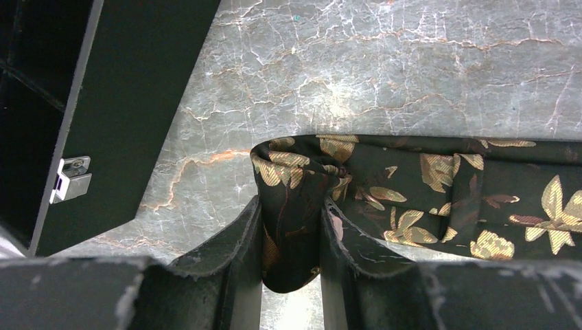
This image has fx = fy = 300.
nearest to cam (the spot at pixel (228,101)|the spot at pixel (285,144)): spot at pixel (285,144)
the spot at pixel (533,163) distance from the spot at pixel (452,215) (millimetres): 47
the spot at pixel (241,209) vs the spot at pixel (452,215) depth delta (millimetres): 55
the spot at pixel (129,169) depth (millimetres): 207
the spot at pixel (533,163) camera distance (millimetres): 150
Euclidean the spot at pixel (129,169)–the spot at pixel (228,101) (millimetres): 85
